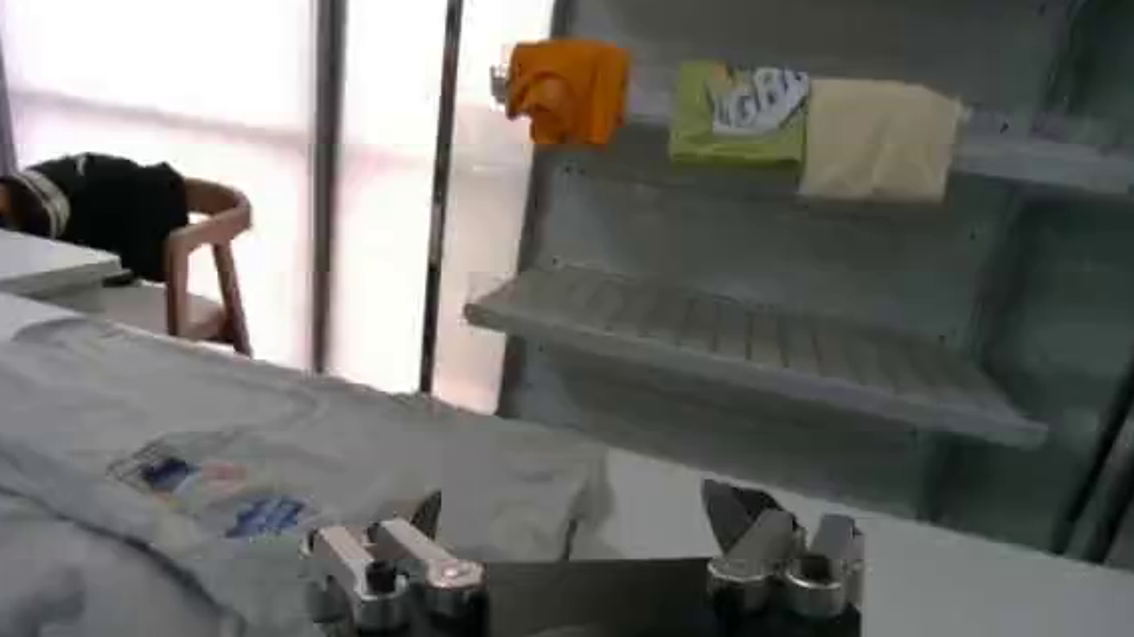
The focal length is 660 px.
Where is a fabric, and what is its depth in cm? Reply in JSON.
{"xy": [737, 106], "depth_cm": 93.2}
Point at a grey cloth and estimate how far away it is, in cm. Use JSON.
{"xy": [54, 412], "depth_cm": 48.7}
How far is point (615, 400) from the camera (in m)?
1.482
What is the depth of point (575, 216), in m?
1.419
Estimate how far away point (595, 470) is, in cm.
51.8
